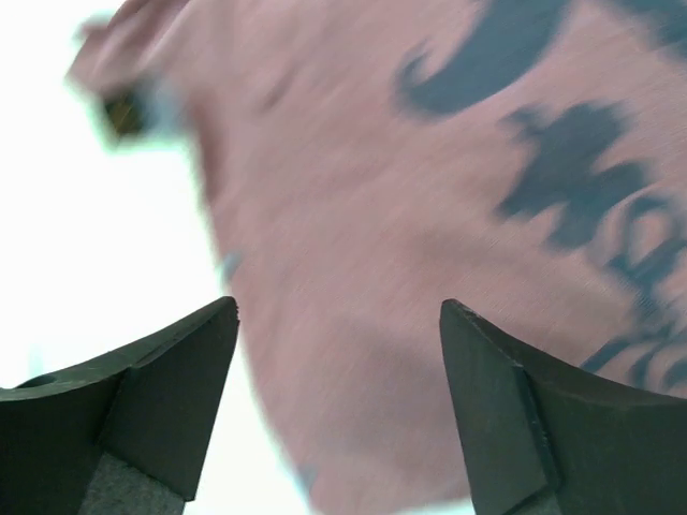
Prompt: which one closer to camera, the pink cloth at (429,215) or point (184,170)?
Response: pink cloth at (429,215)

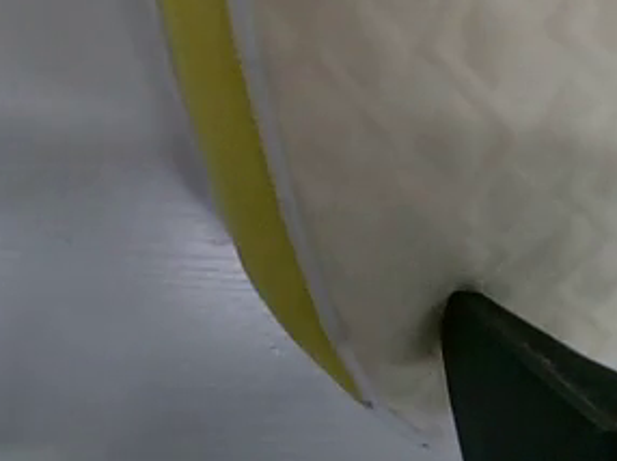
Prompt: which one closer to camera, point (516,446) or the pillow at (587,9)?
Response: point (516,446)

